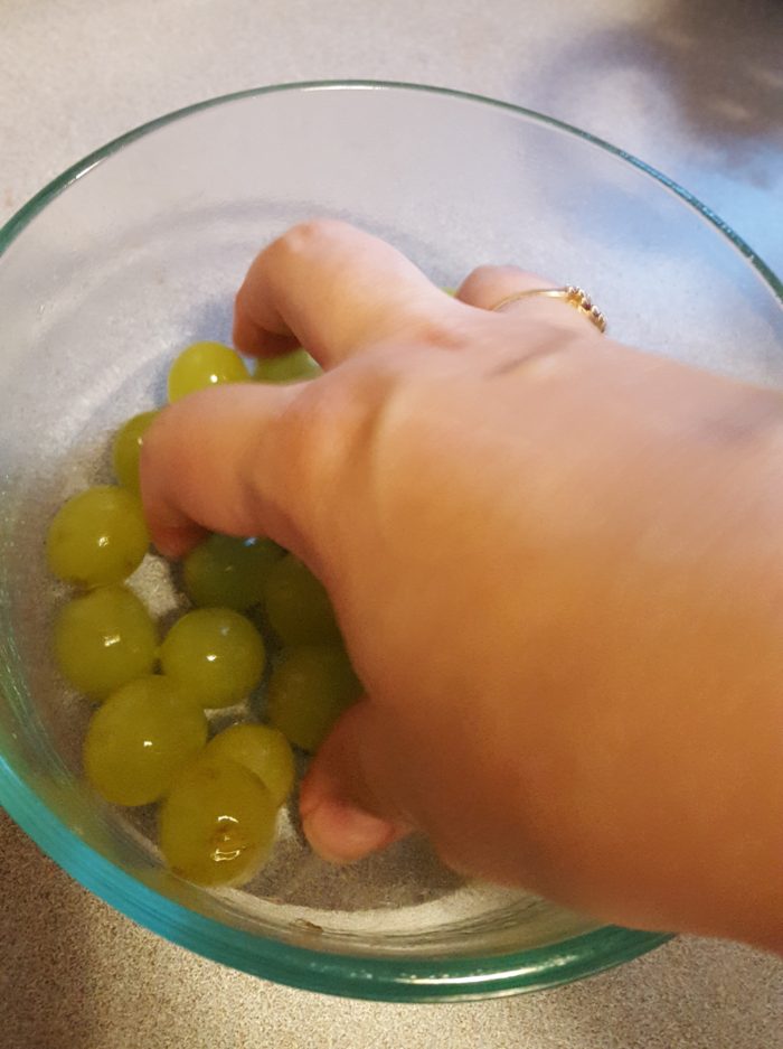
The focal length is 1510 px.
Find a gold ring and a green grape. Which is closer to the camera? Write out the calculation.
Gold ring: pixel (564, 297), depth ~ 26.7 cm
Green grape: pixel (142, 741), depth ~ 23.8 cm
Comparison: 23.8 < 26.7
Closer: green grape
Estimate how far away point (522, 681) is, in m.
0.18
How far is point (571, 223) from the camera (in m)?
0.31
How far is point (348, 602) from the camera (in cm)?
20.8
